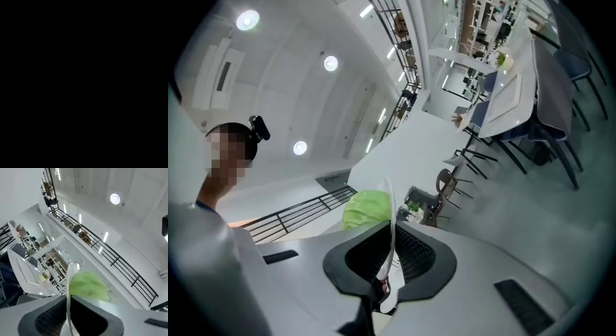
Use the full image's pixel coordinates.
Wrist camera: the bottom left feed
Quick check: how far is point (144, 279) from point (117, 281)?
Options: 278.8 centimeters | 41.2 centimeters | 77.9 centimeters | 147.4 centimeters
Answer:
147.4 centimeters
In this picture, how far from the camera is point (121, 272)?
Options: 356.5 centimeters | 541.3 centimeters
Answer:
356.5 centimeters
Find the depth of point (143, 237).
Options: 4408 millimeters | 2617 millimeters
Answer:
4408 millimeters
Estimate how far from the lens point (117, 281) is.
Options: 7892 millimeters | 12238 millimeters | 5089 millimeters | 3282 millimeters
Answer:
3282 millimeters
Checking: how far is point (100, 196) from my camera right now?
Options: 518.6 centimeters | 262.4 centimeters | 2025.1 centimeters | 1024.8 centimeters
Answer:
518.6 centimeters
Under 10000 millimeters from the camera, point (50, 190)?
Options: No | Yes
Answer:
Yes
